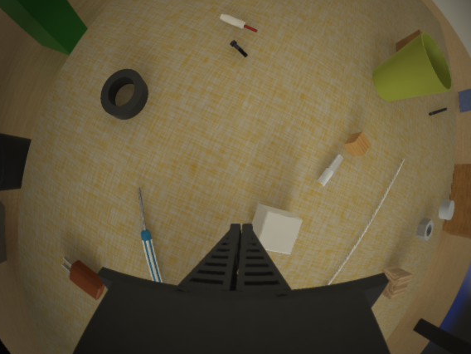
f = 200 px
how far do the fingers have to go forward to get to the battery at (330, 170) Approximately 11.0 centimeters
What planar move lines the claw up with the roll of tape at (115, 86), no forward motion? 14.4 centimeters to the left, 9.8 centimeters up
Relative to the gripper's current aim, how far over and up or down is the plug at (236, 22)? 1.6 centimeters to the left, 17.1 centimeters up
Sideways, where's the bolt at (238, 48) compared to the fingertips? 1.2 centimeters to the left
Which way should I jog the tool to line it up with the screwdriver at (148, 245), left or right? Left
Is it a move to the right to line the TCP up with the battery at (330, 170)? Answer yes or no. Yes
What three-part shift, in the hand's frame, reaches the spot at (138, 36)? 13.7 centimeters to the left, 16.3 centimeters up, 12.6 centimeters forward
